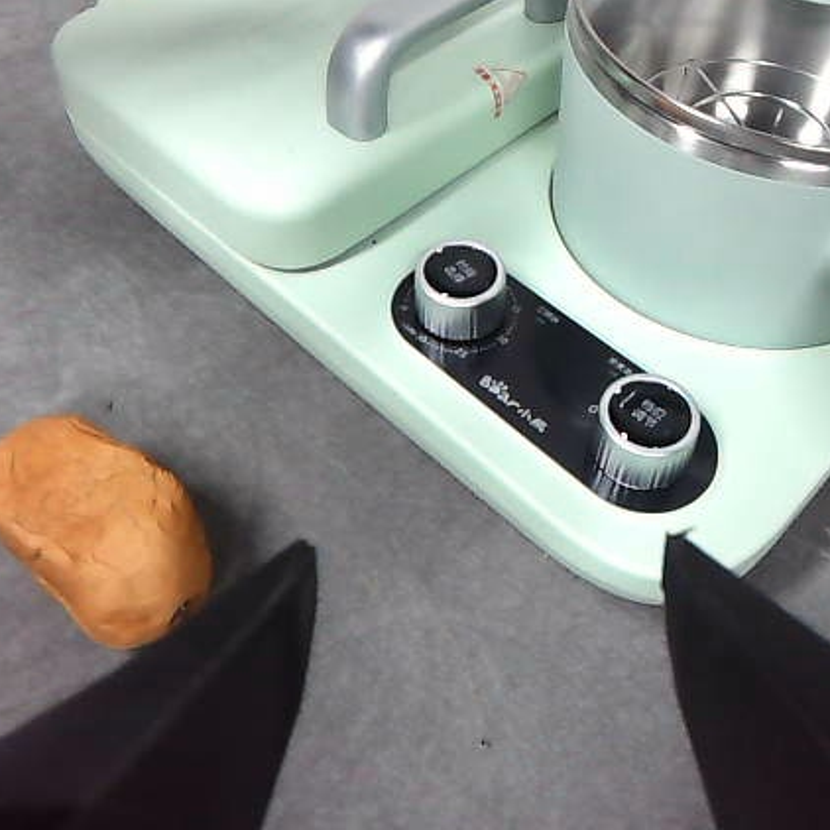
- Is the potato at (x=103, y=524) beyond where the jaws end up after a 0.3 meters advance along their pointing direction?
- no
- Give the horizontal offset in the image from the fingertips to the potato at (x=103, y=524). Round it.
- Estimate: 12 centimeters to the left.
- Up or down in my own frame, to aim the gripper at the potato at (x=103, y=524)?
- Go down.
